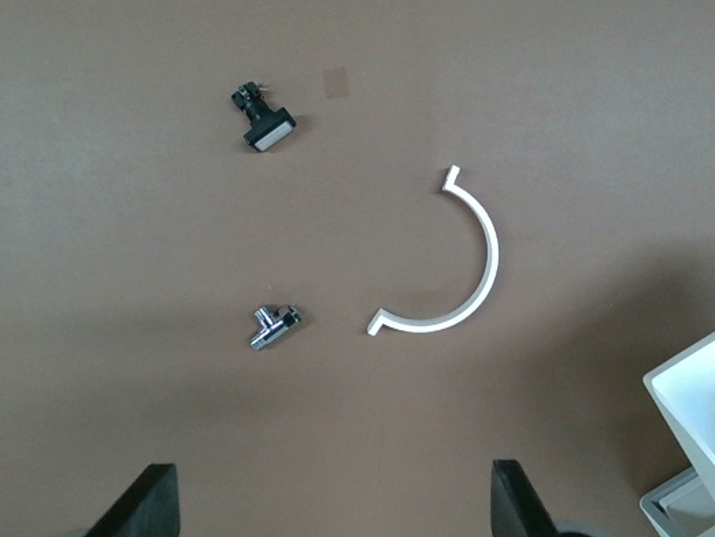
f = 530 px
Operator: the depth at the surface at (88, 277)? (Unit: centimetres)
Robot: 57.7cm
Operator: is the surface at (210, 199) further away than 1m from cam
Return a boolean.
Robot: false
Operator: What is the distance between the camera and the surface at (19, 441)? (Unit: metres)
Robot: 0.601m
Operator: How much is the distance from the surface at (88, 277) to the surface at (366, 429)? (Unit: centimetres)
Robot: 34.5cm
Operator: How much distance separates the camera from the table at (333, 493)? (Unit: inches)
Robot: 23.5in
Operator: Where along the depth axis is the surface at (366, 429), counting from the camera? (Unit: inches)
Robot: 23.1in
